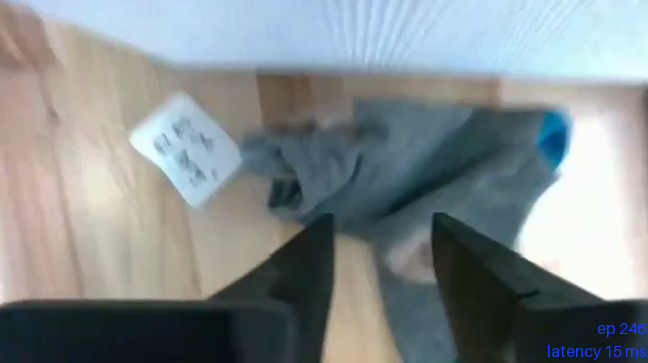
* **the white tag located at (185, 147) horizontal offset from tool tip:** 89 millimeters to the left
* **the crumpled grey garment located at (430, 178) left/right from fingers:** 30 millimeters to the right
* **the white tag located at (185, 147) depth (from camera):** 171 millimeters
